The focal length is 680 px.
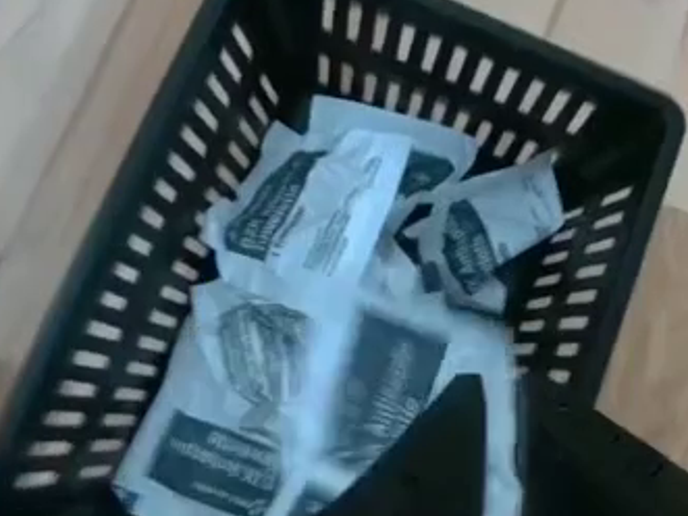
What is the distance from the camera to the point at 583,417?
83mm

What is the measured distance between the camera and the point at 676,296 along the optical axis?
0.20m

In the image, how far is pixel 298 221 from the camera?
0.17 meters

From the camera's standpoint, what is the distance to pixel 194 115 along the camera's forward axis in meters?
0.16

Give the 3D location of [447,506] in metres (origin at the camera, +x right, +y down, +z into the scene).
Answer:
(0.010, 0.024, 0.062)

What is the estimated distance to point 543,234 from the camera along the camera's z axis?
6.60 inches

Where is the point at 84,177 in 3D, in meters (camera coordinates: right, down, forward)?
(-0.074, -0.023, 0.209)

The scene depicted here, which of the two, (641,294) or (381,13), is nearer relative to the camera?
(381,13)

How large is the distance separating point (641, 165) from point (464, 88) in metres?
0.05

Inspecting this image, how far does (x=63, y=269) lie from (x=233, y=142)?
0.07 m

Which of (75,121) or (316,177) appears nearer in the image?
(316,177)

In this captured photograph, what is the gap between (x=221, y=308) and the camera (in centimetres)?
16.6

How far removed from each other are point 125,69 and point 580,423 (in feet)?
0.59

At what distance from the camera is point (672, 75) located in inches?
8.34

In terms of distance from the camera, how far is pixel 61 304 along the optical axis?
14.3 centimetres

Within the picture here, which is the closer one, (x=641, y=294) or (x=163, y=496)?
(x=163, y=496)

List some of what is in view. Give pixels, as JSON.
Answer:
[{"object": "pale blurred sachet", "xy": [497, 469]}]

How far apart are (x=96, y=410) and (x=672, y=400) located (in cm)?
15.5
